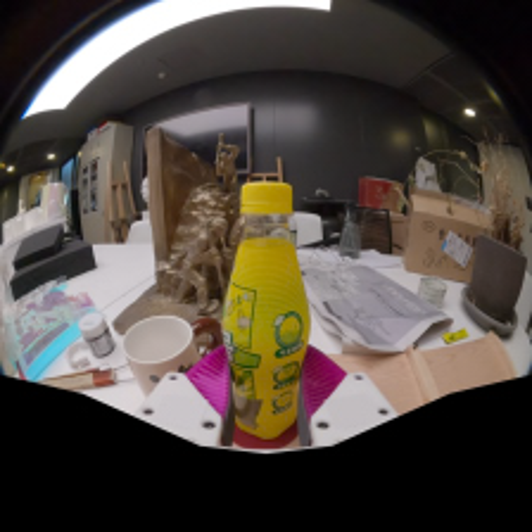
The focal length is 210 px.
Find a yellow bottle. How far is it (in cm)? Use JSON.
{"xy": [267, 319], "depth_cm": 10.6}
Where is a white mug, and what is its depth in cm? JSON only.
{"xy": [157, 345], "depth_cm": 22.1}
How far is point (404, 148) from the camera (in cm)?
183.2
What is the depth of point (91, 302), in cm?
33.7
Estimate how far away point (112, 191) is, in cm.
202.7
